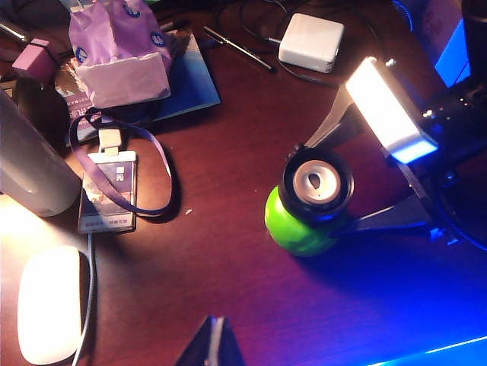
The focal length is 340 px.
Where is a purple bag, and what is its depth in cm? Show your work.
Pixel: (118, 49)
Edges: (77, 59), (164, 42)
Size in the image = √((164 − 77)² + (59 − 42)²) = 89 px
Real size ≈ 11.0 cm
Distance from the camera = focal length × real size / size in the image = 340 × 11.0 / 89 = 42.0 cm
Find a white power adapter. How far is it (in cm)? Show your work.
Pixel: (310, 42)
Edges: (283, 37), (337, 50)
Size in the image = √((337 − 283)² + (50 − 37)²) = 56 px
Real size ≈ 7.9 cm
Distance from the camera = focal length × real size / size in the image = 340 × 7.9 / 56 = 48.0 cm
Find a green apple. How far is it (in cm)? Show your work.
Pixel: (293, 228)
Edges: (266, 204), (319, 252)
Size in the image = √((319 − 266)² + (252 − 204)²) = 72 px
Real size ≈ 6.8 cm
Distance from the camera = focal length × real size / size in the image = 340 × 6.8 / 72 = 32.1 cm
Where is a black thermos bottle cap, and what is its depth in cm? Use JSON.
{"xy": [318, 183], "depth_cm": 29.8}
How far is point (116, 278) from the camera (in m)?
0.367
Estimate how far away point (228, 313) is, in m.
0.348
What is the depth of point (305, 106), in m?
0.474
